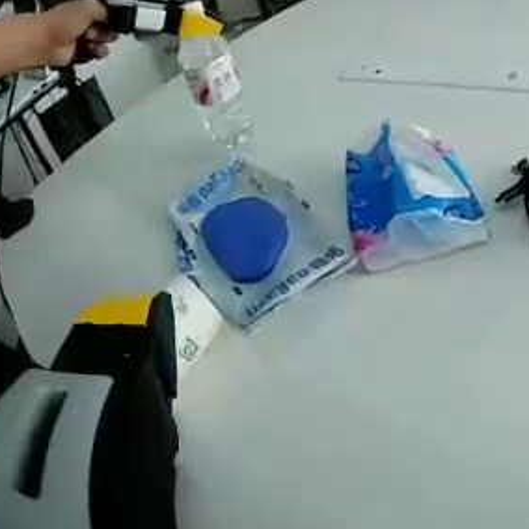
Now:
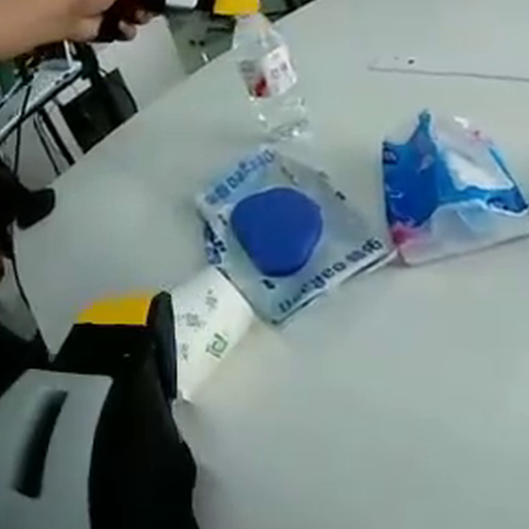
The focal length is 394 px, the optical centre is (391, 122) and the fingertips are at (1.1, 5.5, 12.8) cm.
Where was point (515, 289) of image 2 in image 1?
[471, 294]
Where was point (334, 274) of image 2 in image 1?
[297, 281]
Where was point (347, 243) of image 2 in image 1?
[311, 250]
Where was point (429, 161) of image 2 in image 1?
[389, 171]
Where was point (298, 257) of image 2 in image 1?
[265, 265]
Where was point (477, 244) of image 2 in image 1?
[434, 252]
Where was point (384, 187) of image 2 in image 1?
[348, 195]
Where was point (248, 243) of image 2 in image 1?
[218, 251]
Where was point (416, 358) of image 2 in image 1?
[376, 360]
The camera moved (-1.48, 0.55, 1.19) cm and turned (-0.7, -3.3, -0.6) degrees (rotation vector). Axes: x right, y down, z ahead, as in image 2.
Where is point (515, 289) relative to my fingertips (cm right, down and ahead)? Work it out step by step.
Same point in image 1: (471, 294)
Lens distortion: too large to triangulate
Estimated depth ~ 25.1 cm
Right of the camera ~ 8.7 cm
Down from the camera ~ 11.8 cm
Offset = (right, down, depth) - fingertips = (8.7, 11.8, 25.1) - (1.1, 5.5, 12.8) = (7.6, 6.3, 12.3) cm
Between the fingers? no
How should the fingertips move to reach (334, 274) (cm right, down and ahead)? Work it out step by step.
Same point in image 1: (297, 281)
Lens distortion: too large to triangulate
Estimated depth ~ 28.3 cm
Right of the camera ~ -4.4 cm
Down from the camera ~ 11.6 cm
Offset = (right, down, depth) - fingertips = (-4.4, 11.6, 28.3) - (1.1, 5.5, 12.8) = (-5.5, 6.1, 15.5) cm
Between the fingers? no
